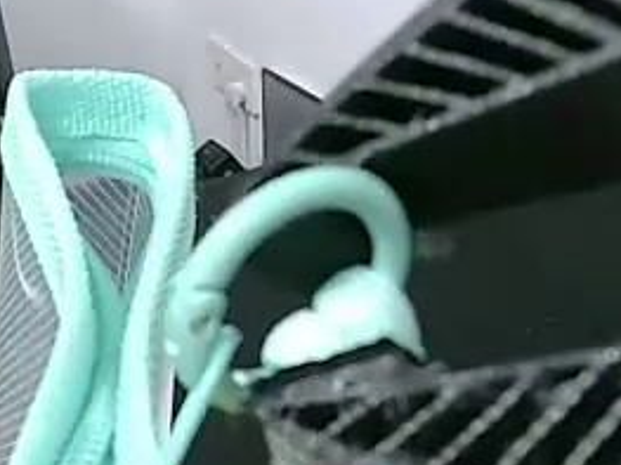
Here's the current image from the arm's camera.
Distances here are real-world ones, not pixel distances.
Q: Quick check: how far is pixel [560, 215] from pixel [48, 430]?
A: 432 millimeters
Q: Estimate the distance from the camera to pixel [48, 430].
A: 110 millimeters
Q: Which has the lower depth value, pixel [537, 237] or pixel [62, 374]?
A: pixel [62, 374]
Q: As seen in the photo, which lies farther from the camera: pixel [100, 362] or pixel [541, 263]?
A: pixel [541, 263]
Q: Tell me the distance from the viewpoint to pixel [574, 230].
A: 507 millimeters
